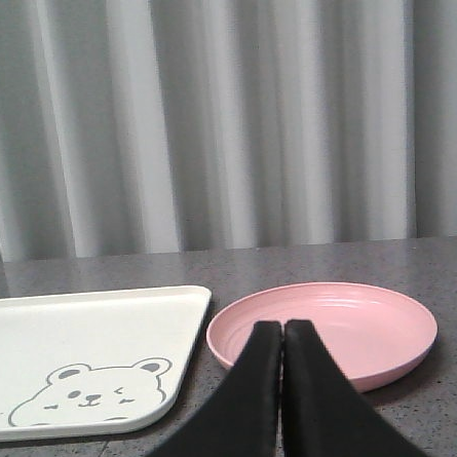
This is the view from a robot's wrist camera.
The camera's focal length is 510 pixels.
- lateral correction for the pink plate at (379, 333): right
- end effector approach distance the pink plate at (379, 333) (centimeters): 29
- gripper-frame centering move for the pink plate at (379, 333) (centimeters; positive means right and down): [9, 18]
